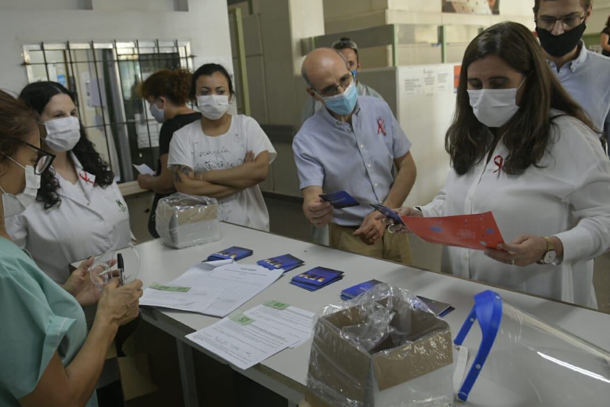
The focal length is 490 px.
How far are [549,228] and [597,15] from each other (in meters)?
11.3

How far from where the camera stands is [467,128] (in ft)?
5.69

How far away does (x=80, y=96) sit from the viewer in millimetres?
3324

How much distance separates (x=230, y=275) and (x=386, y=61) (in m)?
5.57

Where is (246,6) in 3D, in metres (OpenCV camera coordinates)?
(-0.72, -2.44, 6.07)

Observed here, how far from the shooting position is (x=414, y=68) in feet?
16.0

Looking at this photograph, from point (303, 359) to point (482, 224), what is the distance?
57 cm

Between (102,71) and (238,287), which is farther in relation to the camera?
(102,71)

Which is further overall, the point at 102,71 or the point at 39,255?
the point at 102,71

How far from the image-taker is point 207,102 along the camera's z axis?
8.39 ft

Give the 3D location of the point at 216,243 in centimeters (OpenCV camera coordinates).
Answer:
(-39, 18, 219)

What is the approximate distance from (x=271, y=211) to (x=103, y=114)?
2658 mm

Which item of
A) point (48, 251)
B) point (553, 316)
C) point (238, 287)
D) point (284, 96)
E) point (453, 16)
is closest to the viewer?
point (553, 316)

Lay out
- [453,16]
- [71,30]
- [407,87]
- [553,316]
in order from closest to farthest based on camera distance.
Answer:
[553,316], [71,30], [407,87], [453,16]

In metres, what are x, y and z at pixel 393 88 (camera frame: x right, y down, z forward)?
(0.85, -1.11, 4.77)

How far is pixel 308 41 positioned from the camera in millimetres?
5408

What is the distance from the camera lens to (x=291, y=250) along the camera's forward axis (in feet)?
6.65

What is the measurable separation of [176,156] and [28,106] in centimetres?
141

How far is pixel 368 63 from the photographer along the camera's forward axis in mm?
6978

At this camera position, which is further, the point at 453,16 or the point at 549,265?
the point at 453,16

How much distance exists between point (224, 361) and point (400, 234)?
108cm

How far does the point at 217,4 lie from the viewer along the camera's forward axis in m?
3.72

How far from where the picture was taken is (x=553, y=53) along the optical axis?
2102mm
